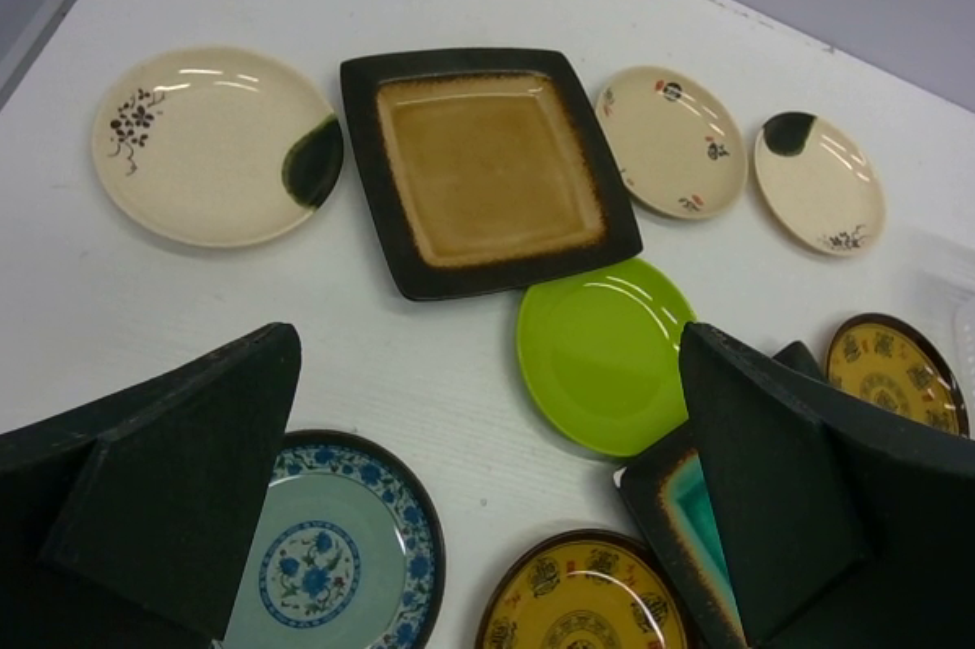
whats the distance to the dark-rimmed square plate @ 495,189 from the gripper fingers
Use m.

Around 0.333 m.

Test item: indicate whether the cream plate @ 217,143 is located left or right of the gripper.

Left.

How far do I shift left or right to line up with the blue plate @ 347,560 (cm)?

Left 8.7 cm.

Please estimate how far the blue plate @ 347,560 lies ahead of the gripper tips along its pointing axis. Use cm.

Around 1.5 cm.

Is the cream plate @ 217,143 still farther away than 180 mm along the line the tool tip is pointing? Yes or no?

Yes.

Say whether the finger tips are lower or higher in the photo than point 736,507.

Higher.

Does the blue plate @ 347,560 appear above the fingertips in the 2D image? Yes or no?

No.

